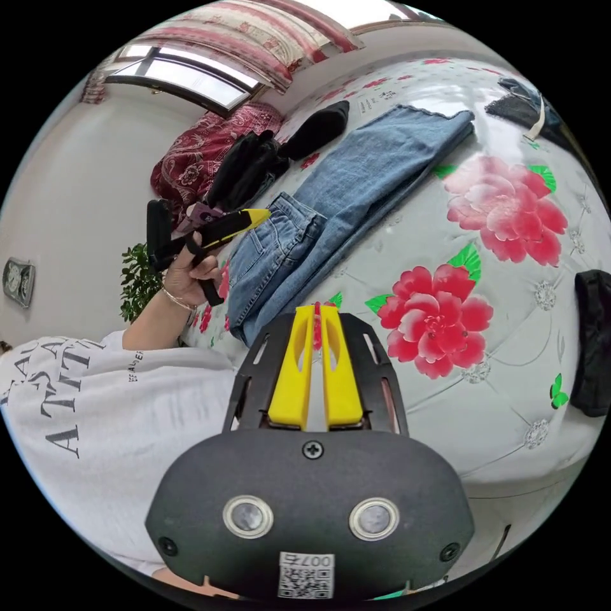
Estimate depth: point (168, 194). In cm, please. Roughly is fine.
105 cm
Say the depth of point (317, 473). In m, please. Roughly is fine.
0.04 m
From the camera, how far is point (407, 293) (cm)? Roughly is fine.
22 cm
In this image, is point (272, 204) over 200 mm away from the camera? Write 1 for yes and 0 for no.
1
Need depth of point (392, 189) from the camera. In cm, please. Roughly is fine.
24 cm
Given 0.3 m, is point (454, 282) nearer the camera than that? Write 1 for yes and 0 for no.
1
